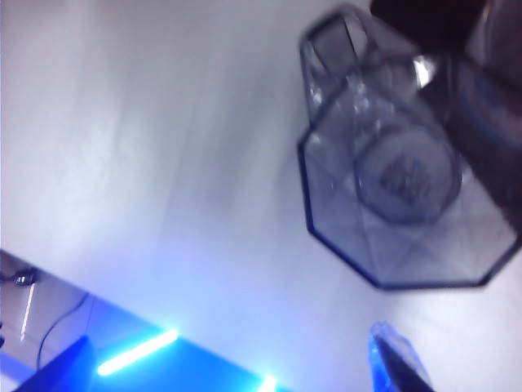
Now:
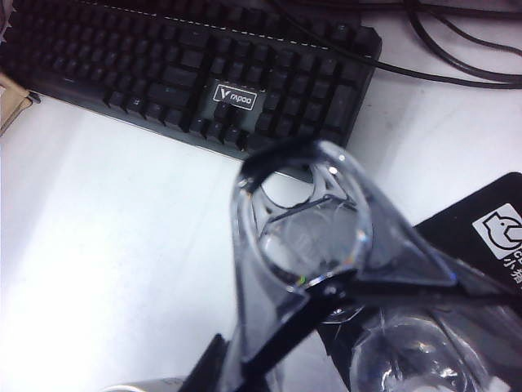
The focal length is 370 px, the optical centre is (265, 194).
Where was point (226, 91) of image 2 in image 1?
out of view
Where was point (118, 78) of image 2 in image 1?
out of view
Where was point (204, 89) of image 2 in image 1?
out of view
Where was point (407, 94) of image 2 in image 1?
out of view
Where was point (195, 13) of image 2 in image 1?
out of view
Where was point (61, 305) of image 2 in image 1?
[52, 92]
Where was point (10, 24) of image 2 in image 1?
out of view
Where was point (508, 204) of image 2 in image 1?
out of view
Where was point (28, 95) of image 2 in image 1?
out of view
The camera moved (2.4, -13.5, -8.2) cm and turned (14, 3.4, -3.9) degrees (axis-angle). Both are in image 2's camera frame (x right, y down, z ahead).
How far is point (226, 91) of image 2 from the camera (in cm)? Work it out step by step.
Match in image 1: out of view, so can't triangulate
Depth ≈ 34.2 cm
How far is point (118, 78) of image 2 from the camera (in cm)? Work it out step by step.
Match in image 1: out of view, so can't triangulate
Depth ≈ 37.9 cm
